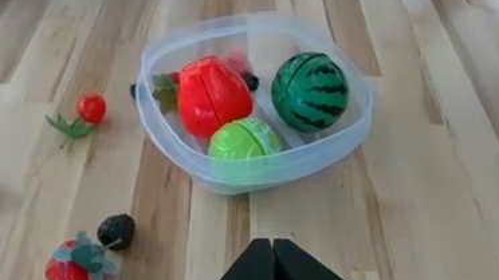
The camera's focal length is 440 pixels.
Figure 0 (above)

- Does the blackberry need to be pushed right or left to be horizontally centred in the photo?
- right
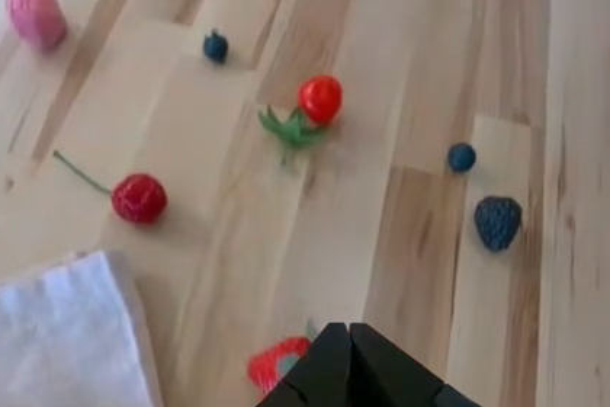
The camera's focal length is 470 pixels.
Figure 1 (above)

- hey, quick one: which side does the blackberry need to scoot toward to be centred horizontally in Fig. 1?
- left
